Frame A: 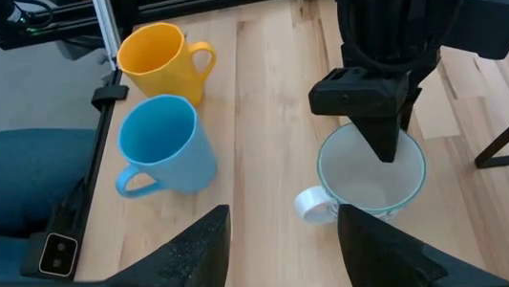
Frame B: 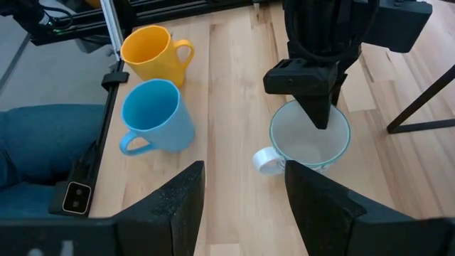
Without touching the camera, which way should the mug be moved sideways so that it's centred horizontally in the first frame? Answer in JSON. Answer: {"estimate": "left"}
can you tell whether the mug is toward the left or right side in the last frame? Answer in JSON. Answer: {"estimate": "right"}
